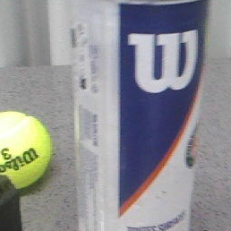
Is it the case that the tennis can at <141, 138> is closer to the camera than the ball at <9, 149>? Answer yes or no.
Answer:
Yes.
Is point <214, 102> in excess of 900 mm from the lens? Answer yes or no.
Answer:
No.
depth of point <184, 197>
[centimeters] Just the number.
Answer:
26.2
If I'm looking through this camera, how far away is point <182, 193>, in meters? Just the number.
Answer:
0.258
